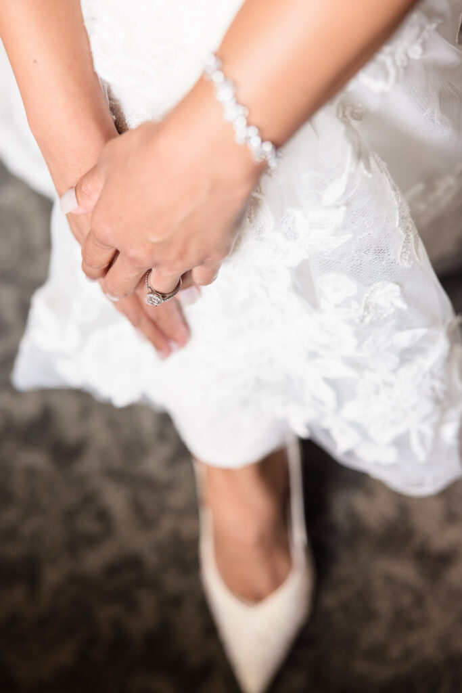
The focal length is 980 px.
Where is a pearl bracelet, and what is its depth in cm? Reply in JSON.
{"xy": [238, 114], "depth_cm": 47.5}
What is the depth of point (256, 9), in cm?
46.8
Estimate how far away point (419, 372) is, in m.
0.63
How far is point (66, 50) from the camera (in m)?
0.55
